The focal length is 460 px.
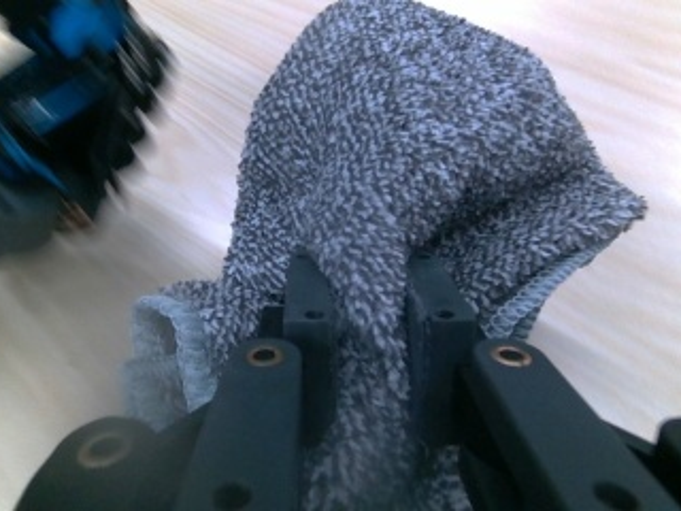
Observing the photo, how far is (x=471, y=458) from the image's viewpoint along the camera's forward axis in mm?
68

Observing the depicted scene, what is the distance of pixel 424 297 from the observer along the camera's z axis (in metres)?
0.081

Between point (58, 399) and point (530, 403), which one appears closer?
point (530, 403)

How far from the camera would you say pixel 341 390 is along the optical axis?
0.271ft

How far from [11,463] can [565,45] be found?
1.019 feet

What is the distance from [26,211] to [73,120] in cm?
4.3

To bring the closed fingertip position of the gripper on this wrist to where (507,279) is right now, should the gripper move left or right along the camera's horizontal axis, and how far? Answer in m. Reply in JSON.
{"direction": "right", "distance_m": 0.031}

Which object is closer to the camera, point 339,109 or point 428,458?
point 428,458

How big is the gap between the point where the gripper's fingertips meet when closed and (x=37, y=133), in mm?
100

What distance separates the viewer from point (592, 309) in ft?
0.573

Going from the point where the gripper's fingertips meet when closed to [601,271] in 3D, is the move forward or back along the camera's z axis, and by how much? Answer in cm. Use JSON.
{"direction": "forward", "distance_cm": 6.9}

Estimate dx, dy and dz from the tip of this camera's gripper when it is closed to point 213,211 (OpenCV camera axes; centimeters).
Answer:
(-6.2, -2.7, 10.0)

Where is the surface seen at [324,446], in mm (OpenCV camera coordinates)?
(-3, 32, 79)

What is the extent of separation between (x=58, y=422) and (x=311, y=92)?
0.158 metres

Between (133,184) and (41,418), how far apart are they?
11.2 centimetres

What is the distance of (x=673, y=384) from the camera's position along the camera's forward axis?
160 millimetres

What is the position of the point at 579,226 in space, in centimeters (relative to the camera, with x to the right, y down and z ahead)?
(4.9, -0.6, 9.6)

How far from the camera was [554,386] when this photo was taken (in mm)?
65

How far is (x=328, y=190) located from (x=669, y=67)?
0.720 ft

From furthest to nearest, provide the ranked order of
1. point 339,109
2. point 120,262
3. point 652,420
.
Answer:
point 120,262 → point 652,420 → point 339,109

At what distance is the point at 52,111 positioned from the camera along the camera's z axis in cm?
12.8

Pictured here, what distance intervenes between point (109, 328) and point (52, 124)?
93mm

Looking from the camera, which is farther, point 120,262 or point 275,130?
point 120,262

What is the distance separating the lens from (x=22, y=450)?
0.169 m

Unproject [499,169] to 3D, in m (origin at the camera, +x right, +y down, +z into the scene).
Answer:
(0.031, -0.017, 0.092)

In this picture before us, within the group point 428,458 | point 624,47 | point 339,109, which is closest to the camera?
point 428,458

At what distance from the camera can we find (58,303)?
0.197 meters
